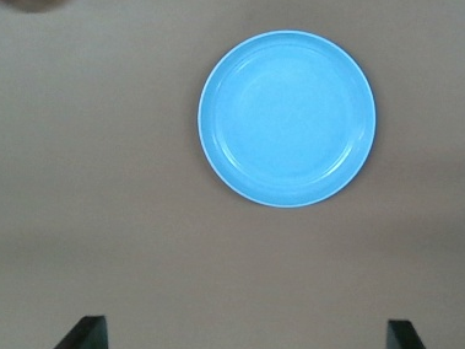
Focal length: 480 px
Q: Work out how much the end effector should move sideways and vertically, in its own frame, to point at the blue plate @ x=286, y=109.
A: 1.9 centimeters right; 7.0 centimeters up
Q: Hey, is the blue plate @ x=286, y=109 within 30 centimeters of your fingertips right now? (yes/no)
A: no
